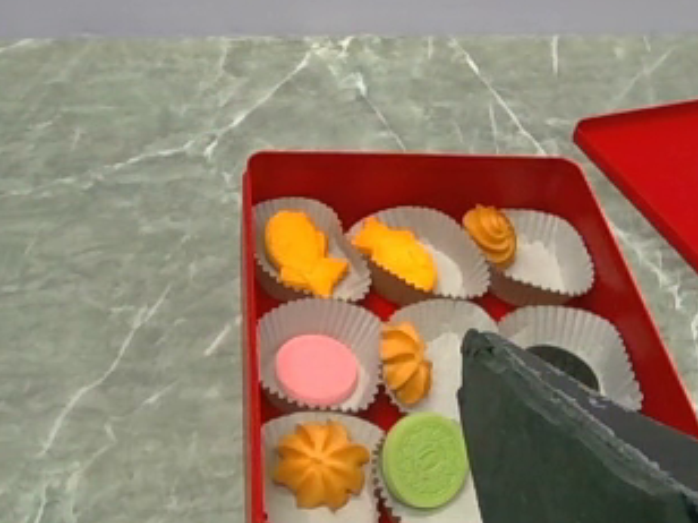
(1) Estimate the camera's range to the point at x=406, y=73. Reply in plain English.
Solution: From the viewpoint of this photo, the point at x=406, y=73 is 709 mm away.
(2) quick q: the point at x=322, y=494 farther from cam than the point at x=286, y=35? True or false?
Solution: False.
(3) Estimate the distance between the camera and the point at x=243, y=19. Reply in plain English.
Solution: The camera depth at the point at x=243, y=19 is 718 mm.
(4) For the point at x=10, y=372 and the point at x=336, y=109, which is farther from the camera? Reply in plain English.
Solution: Of the point at x=10, y=372 and the point at x=336, y=109, the more distant from the viewpoint is the point at x=336, y=109.
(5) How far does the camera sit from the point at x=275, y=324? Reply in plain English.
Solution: The distance from the camera to the point at x=275, y=324 is 481 mm.
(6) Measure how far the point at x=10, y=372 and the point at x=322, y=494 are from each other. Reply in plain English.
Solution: distance from the point at x=10, y=372 to the point at x=322, y=494 is roughly 179 mm
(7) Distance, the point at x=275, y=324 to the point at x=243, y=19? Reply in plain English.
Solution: The estimated distance from the point at x=243, y=19 to the point at x=275, y=324 is 336 mm.
